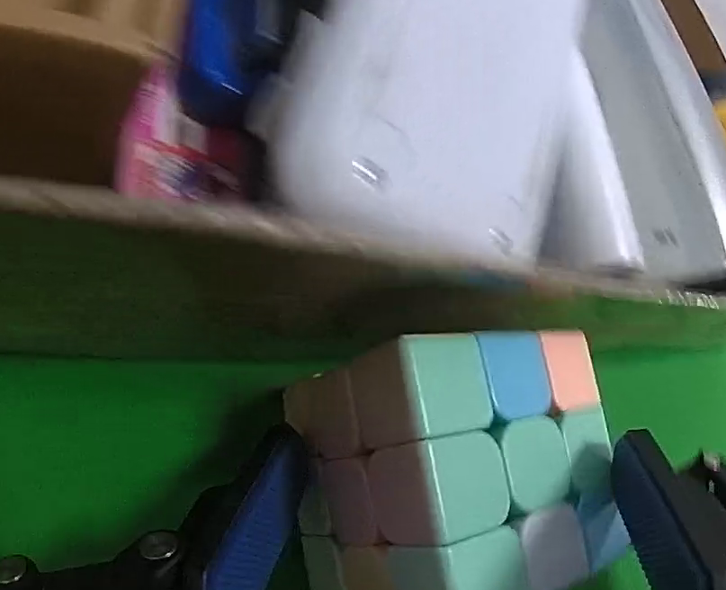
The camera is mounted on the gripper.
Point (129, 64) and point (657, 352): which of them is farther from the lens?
point (657, 352)
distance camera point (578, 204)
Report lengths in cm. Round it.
13
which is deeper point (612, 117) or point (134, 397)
point (612, 117)
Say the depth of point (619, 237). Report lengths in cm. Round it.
13
